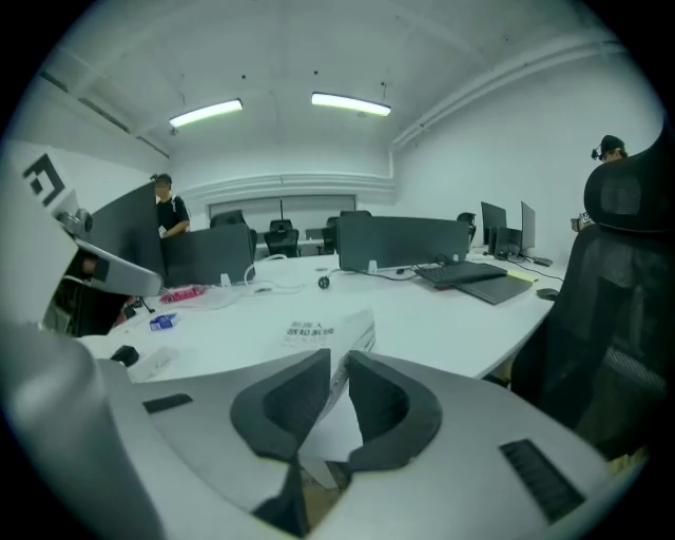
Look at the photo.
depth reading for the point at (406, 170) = 3.06 m
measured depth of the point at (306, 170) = 2.93 m
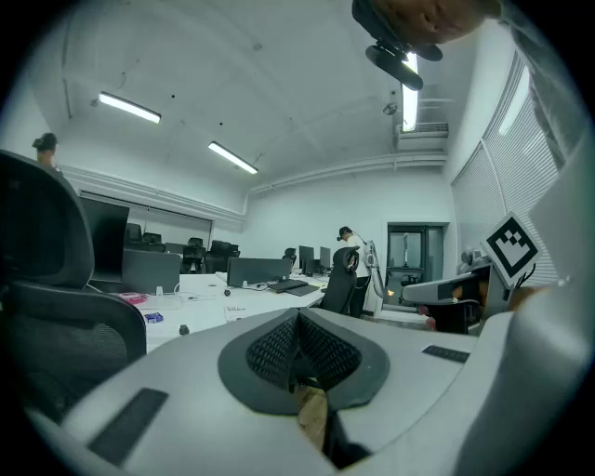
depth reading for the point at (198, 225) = 3.55 m
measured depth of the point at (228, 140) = 2.58 m
